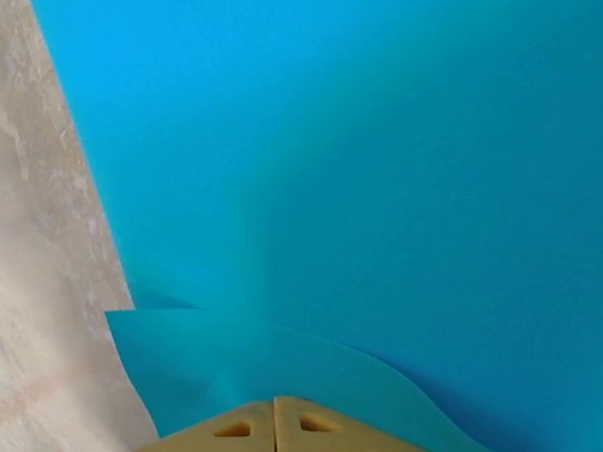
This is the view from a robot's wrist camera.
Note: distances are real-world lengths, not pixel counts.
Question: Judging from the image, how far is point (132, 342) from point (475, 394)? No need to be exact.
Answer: 8 cm.

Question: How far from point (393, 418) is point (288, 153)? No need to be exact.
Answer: 4 cm.

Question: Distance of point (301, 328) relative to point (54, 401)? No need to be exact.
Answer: 17 cm.

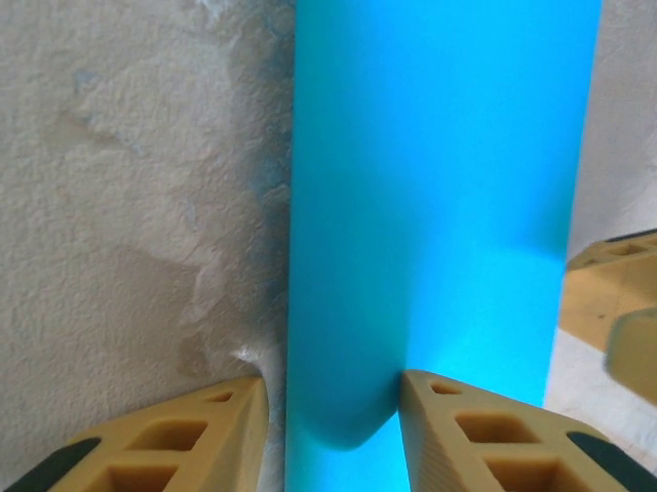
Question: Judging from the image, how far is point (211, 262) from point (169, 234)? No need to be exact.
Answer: 1 cm.

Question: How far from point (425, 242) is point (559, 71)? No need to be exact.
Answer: 5 cm.

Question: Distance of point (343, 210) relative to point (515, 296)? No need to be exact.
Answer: 6 cm.

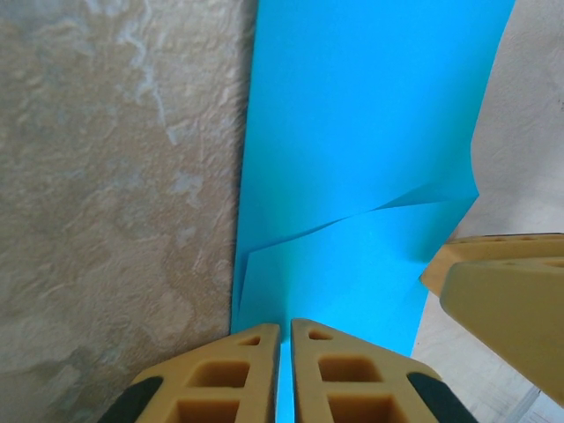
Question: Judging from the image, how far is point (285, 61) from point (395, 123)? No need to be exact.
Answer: 4 cm.

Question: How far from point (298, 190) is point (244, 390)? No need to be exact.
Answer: 4 cm.

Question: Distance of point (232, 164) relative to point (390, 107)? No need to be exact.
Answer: 5 cm.

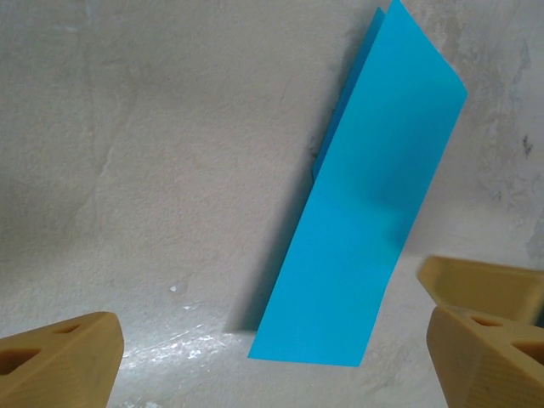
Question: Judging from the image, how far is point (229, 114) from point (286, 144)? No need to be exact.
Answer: 3 cm.

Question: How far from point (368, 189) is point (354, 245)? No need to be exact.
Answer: 3 cm.

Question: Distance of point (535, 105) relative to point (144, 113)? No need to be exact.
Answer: 41 cm.

